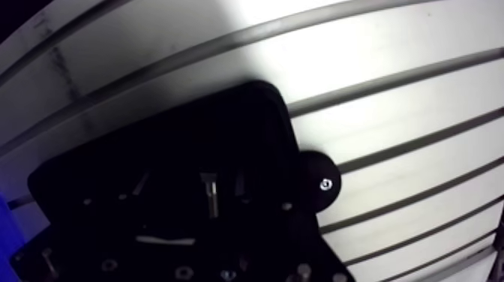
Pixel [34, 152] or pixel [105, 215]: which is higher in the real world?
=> Pixel [105, 215].
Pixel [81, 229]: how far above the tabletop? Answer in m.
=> Approx. 0.086 meters.
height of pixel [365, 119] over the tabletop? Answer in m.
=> Approx. 0.000 meters.
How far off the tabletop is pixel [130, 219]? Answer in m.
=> Approx. 0.077 meters.
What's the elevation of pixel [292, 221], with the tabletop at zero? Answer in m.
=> Approx. 0.074 meters.
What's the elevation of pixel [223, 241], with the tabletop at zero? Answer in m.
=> Approx. 0.086 meters.
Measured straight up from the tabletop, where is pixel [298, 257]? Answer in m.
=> Approx. 0.093 meters.
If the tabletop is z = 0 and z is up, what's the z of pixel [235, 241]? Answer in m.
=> Approx. 0.085 meters.
